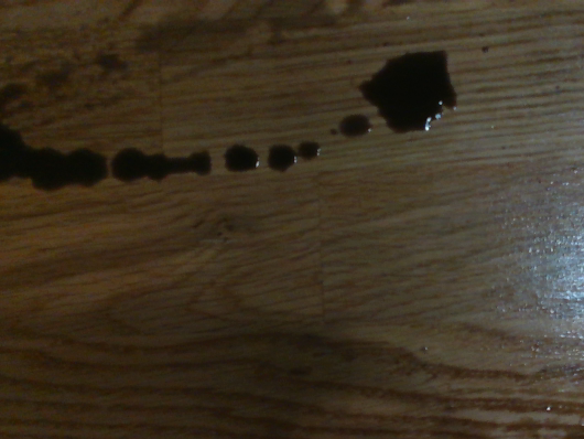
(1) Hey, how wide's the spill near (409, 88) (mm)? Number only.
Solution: 26
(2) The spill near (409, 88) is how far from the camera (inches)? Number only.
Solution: 8
